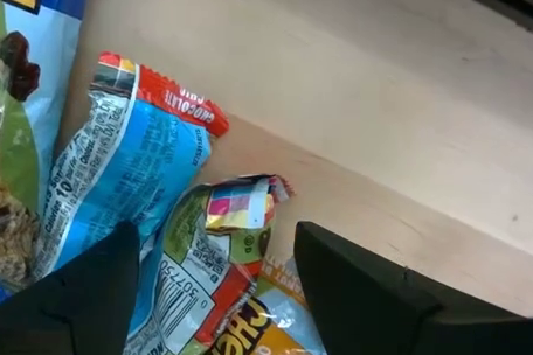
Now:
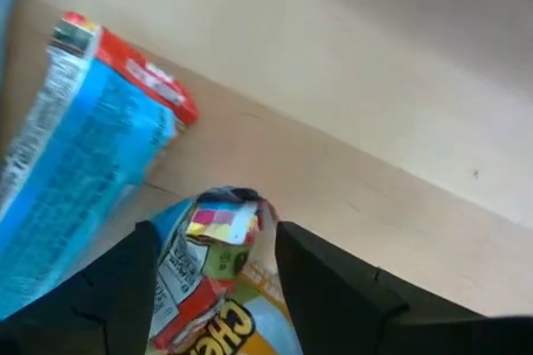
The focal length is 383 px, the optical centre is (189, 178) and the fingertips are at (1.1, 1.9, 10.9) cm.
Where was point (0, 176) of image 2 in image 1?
[53, 216]
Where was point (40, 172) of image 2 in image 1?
[90, 208]
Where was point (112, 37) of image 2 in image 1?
[149, 73]
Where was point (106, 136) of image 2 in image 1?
[153, 167]
